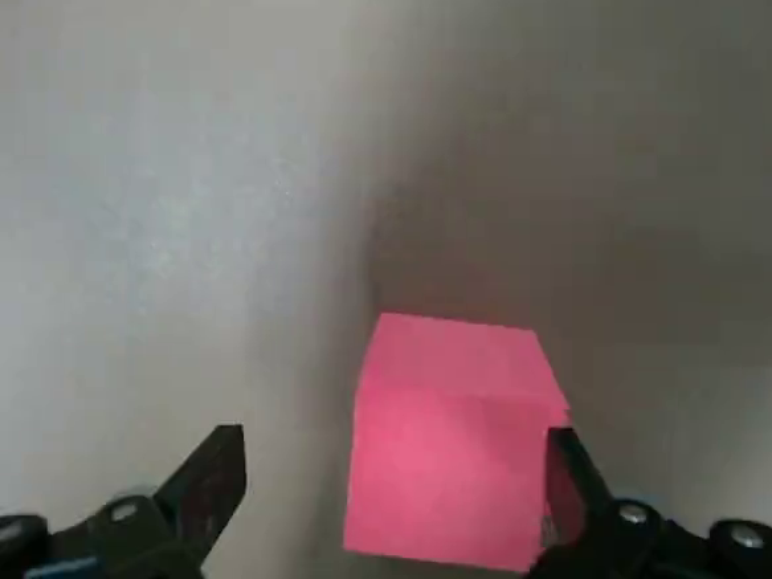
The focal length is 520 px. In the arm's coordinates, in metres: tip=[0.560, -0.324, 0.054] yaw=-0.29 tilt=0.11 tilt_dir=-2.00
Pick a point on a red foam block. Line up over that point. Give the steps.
Red foam block: pixel (453, 437)
Spot straight below the gripper: (398, 435)
Error right in the image ~ 0.017 m
Error up in the image ~ 0.004 m
Image right, in the arm's axes = (cos(yaw), sin(yaw)) = (cos(-0.29), sin(-0.29)) = (0.958, -0.286)
Image up, in the arm's axes = (-sin(yaw), cos(yaw)) = (0.286, 0.958)
Move = error right * image right + error up * image up = 0.017 * (0.958, -0.286) + 0.004 * (0.286, 0.958) = (0.017, -0.001) m
Target = tip + move = (0.560, -0.324) + (0.017, -0.001) = (0.577, -0.325) m
Length of the move = sqrt(0.017**2 + (-0.001)**2) = 0.017 m
Lined up before moving (within 0.02 m)? 0.017 < 0.02, so yes
